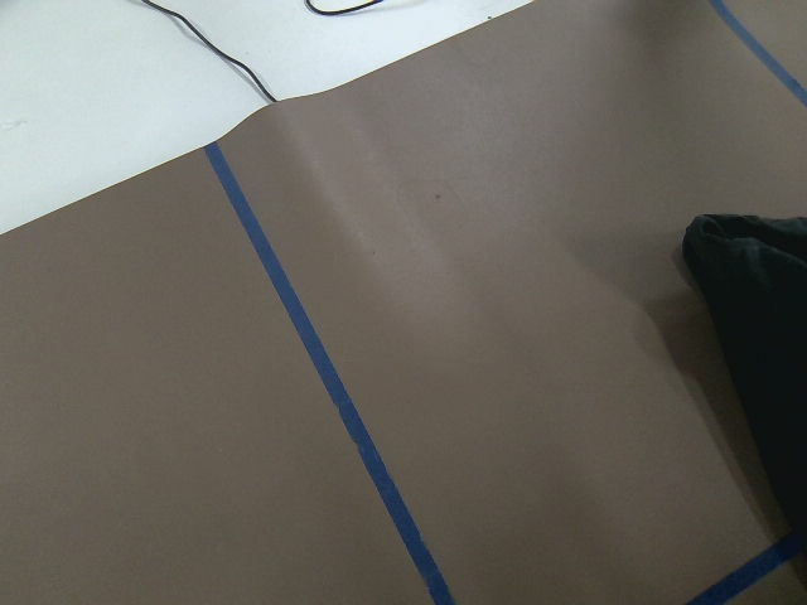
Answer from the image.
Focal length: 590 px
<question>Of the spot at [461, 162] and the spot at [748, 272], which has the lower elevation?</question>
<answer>The spot at [461, 162]</answer>
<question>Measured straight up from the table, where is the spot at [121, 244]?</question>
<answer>Roughly 0 millimeters</answer>
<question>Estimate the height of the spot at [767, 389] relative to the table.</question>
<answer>Roughly 27 millimeters</answer>
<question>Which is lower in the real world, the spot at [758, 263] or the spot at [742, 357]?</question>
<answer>The spot at [742, 357]</answer>
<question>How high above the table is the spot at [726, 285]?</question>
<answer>Roughly 35 millimeters</answer>
